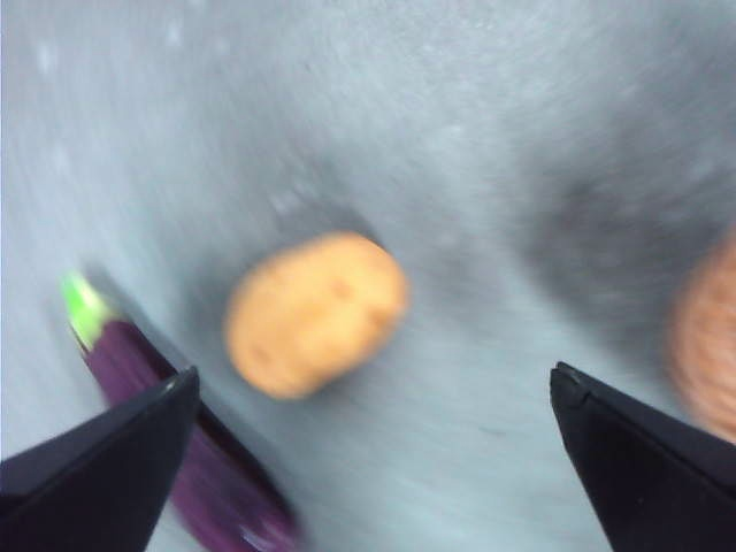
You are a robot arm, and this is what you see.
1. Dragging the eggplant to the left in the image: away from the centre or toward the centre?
Away from the centre.
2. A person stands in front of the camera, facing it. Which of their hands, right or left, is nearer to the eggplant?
Right.
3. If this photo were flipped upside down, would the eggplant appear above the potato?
Yes.
